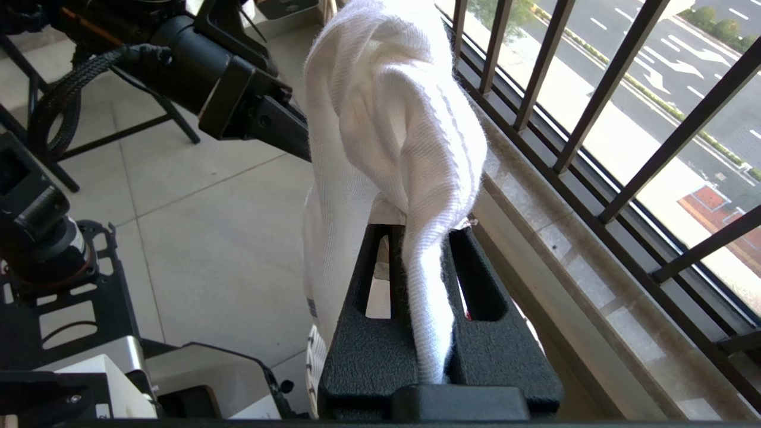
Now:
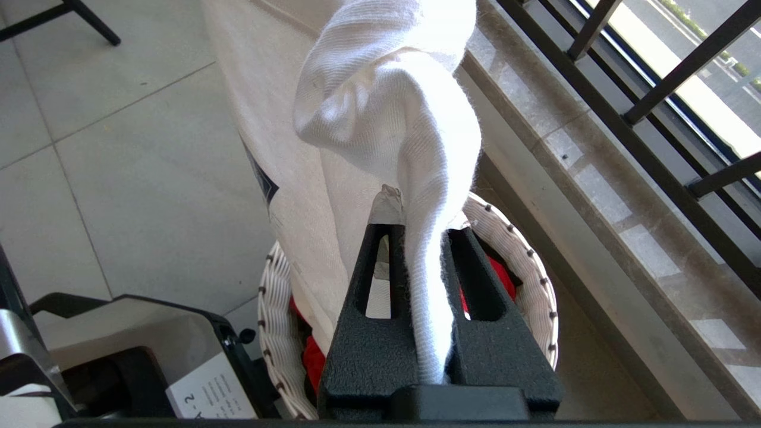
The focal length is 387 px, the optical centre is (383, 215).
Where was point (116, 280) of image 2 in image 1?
[173, 335]
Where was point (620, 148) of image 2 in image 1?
[599, 242]
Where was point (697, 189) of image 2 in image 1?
[659, 276]
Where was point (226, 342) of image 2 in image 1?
[272, 387]
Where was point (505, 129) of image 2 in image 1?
[507, 223]
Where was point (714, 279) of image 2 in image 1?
[683, 353]
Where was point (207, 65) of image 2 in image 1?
[266, 161]
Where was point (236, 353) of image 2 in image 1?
[279, 399]
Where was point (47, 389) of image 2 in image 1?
[152, 399]
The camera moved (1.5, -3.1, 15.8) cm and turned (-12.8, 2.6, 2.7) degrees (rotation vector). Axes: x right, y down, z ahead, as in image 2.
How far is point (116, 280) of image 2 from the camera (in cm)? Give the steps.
Same point in image 1: (173, 335)
Lens distortion: small
Corrected for the turn = (173, 335) rotated by (12.8, -2.6, -2.7) degrees = (164, 257)
Parallax in x = 164 - 116 = 48 px
Pixels from centre = 164 - 383 = -219 px
Depth = (focal length · move right - pixels from centre · move ahead) / parallax = (387 · 1.5 - (-219) · 15.8) / 48 = (580.5 - (-3460.2)) / 48 = 4040.7 / 48 = 84.2 cm
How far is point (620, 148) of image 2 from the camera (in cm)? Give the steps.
Same point in image 1: (599, 242)
Lens distortion: small
Corrected for the turn = (599, 242) rotated by (12.8, -2.6, -2.7) degrees = (578, 146)
Parallax in x = 578 - 620 = -42 px
Pixels from centre = 578 - 383 = 195 px
Depth = (focal length · move right - pixels from centre · move ahead) / parallax = (387 · 1.5 - 195 · 15.8) / (-42) = (580.5 - 3081) / (-42) = -2500.5 / (-42) = 59.5 cm
